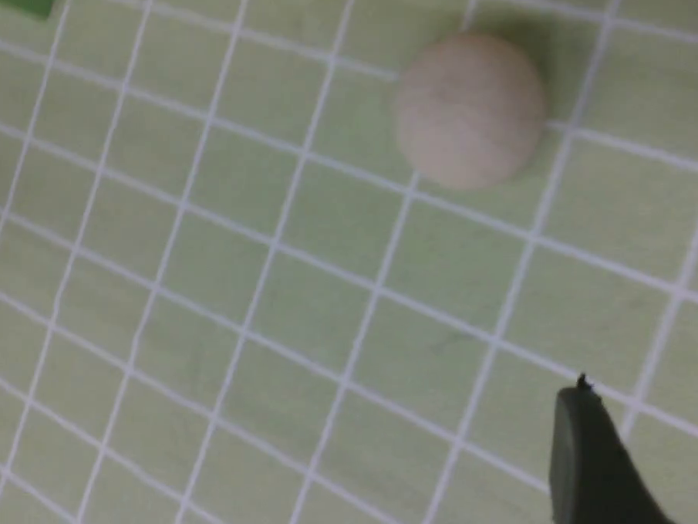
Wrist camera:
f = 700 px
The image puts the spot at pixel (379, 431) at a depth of 0.27 m.
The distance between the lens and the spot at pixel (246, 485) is 0.29 m.
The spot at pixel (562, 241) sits 0.24 m from the camera.
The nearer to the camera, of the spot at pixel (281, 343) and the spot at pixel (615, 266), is the spot at pixel (615, 266).
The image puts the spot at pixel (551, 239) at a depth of 0.24 m.
